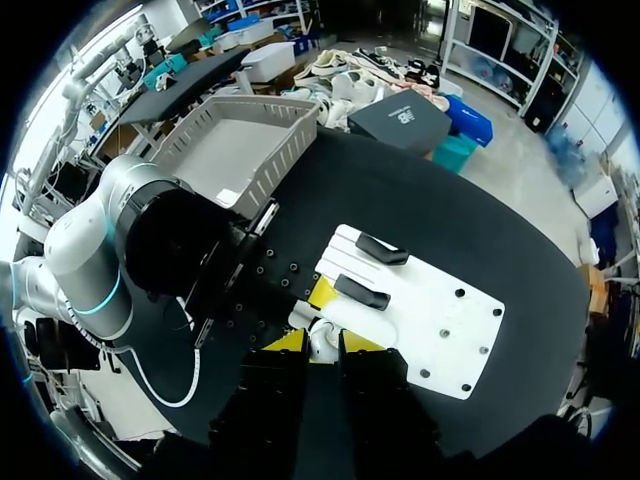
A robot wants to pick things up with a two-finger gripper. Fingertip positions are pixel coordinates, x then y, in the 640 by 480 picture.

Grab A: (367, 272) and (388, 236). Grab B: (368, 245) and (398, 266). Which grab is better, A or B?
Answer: A

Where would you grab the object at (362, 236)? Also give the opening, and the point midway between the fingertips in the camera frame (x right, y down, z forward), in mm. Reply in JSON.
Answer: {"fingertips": [[373, 268], [385, 240]], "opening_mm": 42, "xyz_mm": [74, 4, 275]}

